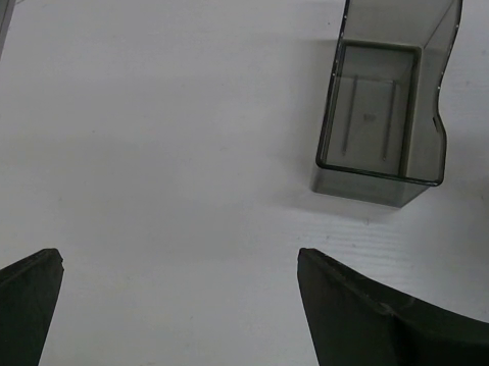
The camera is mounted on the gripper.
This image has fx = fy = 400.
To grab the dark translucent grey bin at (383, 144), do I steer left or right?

Pretty sure it's right.

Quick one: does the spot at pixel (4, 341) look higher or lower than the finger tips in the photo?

In the photo, the spot at pixel (4, 341) appears lower than the finger tips.

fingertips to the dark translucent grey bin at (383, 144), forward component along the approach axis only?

Approximately 170 millimeters.

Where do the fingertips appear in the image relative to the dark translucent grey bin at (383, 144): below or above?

The fingertips appear below the dark translucent grey bin at (383, 144) in the image.

